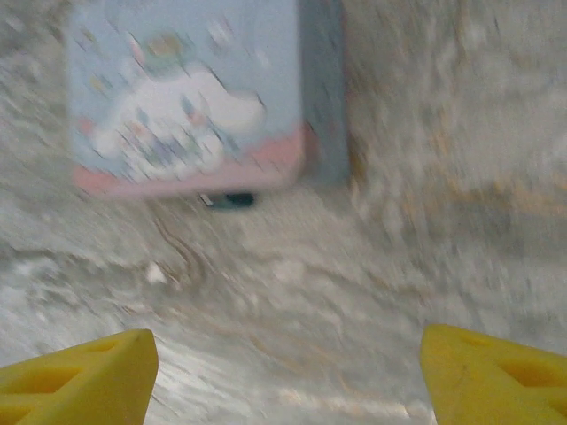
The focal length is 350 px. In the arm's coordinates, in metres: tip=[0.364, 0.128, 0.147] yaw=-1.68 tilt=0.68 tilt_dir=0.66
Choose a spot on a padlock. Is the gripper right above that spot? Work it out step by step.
Padlock: pixel (231, 201)
Going straight down, the gripper lands at: (394, 275)
Error right in the picture ≈ -0.098 m
Error up in the picture ≈ 0.048 m
Picture right, in the arm's axes = (cos(yaw), sin(yaw)) = (cos(-1.68), sin(-1.68)) = (-0.109, -0.994)
Picture up, in the arm's axes = (-sin(yaw), cos(yaw)) = (0.994, -0.109)
Move = error right · picture right + error up · picture up = -0.098 · (-0.109, -0.994) + 0.048 · (0.994, -0.109) = (0.058, 0.092) m
New position = tip + move = (0.364, 0.128) + (0.058, 0.092) = (0.422, 0.220) m
Distance to move = √(0.058² + 0.092²) = 0.109 m
Lined up (within 0.02 m)? 0.109 ≥ 0.02, so no
